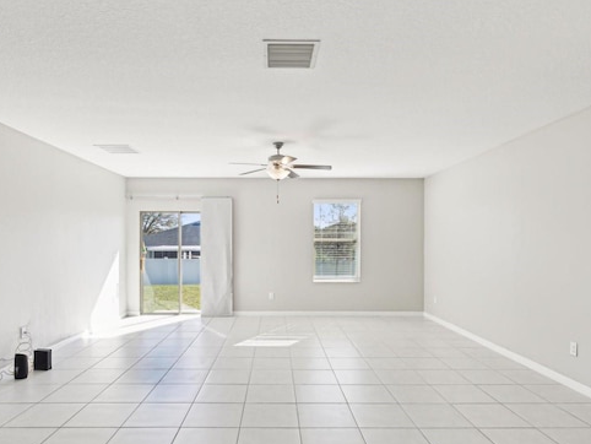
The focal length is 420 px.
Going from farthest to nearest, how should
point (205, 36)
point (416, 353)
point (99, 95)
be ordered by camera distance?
point (416, 353) → point (99, 95) → point (205, 36)

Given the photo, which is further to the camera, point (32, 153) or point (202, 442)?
point (32, 153)

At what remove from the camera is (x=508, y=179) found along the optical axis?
207 inches

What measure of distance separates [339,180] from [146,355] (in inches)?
185

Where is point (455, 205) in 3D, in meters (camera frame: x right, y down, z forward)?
(2.53, -0.26, 6.79)

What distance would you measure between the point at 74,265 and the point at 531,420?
5.57 metres

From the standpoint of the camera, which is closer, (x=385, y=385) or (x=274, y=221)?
(x=385, y=385)

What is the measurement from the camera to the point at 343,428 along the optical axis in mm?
3134

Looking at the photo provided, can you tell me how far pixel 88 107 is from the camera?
12.1ft

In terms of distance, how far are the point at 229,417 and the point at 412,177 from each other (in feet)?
19.5

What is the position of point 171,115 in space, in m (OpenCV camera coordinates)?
(-1.20, -1.02, 4.01)

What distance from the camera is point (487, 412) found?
3.50 metres

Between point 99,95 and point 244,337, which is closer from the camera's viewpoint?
point 99,95

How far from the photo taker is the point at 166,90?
3311 millimetres

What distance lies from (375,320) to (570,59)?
5.49 metres

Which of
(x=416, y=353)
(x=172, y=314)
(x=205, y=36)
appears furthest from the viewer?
(x=172, y=314)

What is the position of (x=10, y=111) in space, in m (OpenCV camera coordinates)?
(-2.63, -1.02, 3.77)

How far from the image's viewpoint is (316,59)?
9.16 ft

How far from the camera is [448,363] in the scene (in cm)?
491

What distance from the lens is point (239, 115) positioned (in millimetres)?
4038

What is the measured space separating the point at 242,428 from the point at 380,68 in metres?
2.80

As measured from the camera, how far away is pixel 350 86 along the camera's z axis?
3293 millimetres

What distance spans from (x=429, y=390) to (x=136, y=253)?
5.85m
